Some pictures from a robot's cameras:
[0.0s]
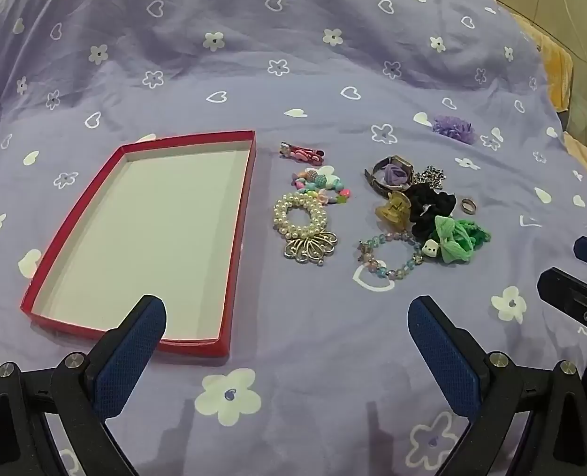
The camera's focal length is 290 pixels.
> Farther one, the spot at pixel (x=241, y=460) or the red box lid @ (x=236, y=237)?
The red box lid @ (x=236, y=237), by depth.
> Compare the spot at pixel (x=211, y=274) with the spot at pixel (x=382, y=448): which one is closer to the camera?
The spot at pixel (x=382, y=448) is closer to the camera.
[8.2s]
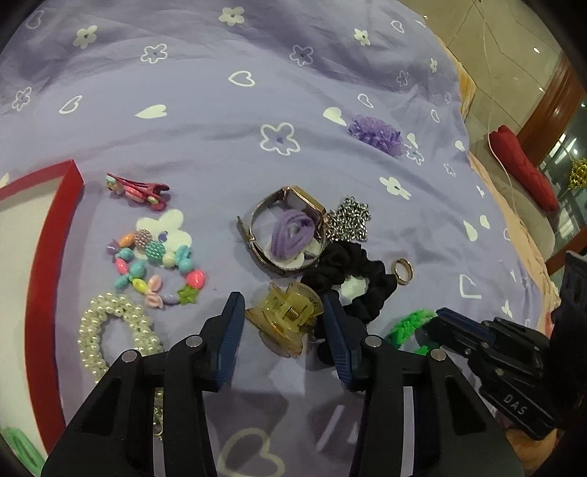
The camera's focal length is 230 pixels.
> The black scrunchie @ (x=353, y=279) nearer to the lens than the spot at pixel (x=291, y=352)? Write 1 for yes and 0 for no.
0
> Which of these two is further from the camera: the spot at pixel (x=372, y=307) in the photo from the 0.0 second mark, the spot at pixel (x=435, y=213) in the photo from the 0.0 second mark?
The spot at pixel (x=435, y=213) in the photo from the 0.0 second mark is further.
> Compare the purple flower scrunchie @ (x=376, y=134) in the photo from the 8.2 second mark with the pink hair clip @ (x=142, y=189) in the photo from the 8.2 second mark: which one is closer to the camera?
the pink hair clip
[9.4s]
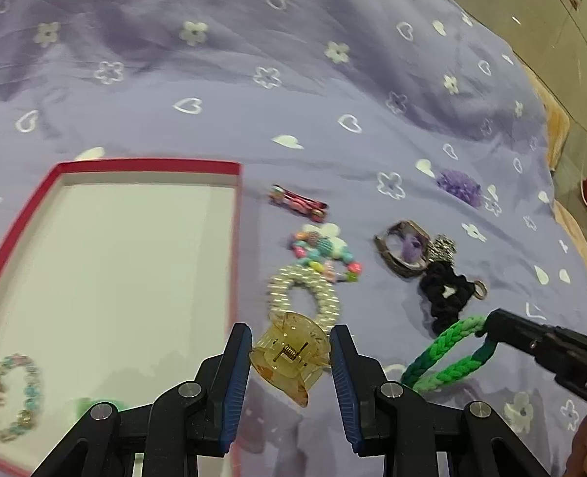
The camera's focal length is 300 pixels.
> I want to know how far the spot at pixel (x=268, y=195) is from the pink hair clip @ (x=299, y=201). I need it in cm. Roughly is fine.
About 3 cm, straight-line.
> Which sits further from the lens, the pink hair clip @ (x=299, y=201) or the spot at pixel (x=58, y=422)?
It would be the pink hair clip @ (x=299, y=201).
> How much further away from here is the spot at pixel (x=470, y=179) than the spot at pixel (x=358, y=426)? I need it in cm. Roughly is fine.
Something like 35 cm.
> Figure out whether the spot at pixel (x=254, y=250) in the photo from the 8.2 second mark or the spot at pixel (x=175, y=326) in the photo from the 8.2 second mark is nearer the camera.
The spot at pixel (x=175, y=326) in the photo from the 8.2 second mark.
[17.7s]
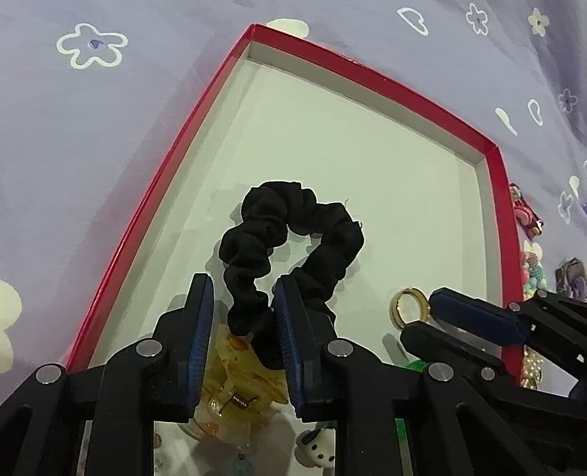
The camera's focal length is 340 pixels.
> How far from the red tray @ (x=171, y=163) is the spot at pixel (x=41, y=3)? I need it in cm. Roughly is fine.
I'd say 16 cm.
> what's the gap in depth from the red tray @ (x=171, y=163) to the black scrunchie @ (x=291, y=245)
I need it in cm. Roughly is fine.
Roughly 3 cm farther from the camera.
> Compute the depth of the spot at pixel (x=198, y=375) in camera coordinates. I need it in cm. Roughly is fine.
Somewhere near 8 cm.
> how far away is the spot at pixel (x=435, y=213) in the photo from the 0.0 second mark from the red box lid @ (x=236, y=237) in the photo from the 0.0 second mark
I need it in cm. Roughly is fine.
Straight line: 21 cm.
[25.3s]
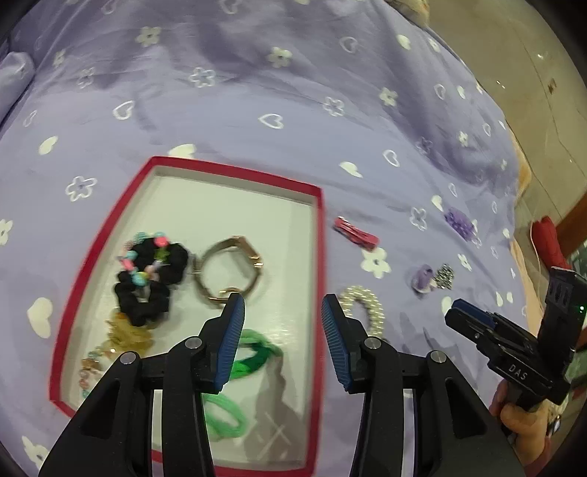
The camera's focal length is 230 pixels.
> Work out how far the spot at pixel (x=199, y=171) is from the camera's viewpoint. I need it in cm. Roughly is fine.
The spot at pixel (x=199, y=171) sits about 25 cm away.
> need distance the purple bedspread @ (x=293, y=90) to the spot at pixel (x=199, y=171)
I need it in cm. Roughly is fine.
Best guess: 24 cm.
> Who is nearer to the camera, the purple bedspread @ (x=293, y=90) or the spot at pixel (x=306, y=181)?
The spot at pixel (x=306, y=181), by the look of it.
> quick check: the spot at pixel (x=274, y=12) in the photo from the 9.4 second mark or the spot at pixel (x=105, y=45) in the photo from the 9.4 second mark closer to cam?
Pretty sure it's the spot at pixel (x=105, y=45) in the photo from the 9.4 second mark.
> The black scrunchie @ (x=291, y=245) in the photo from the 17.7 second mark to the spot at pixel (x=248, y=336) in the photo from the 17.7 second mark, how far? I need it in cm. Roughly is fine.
The distance is about 6 cm.
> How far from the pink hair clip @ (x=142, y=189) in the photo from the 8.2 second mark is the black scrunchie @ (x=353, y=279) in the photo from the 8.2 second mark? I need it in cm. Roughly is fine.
It comes to 17 cm.
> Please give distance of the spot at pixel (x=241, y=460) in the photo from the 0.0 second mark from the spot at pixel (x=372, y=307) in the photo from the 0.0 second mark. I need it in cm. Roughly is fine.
Straight line: 15 cm.
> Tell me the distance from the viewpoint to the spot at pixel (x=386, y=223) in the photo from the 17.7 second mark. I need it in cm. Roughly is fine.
It's roughly 19 cm from the lens.
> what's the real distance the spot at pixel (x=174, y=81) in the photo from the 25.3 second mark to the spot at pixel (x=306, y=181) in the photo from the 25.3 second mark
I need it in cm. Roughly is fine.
Just about 27 cm.
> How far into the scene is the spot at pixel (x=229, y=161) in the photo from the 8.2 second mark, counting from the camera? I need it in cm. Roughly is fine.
It's about 18 cm away.
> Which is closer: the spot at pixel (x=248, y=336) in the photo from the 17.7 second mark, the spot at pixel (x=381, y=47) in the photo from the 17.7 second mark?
Closer: the spot at pixel (x=248, y=336) in the photo from the 17.7 second mark
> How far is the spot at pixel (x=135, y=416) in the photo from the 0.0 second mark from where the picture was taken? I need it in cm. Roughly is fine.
Depth: 14 cm.
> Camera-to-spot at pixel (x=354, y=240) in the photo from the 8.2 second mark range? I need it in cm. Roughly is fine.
Close to 18 cm.
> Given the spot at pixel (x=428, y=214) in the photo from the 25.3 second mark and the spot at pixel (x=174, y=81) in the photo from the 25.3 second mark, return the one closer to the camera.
That would be the spot at pixel (x=174, y=81) in the photo from the 25.3 second mark.
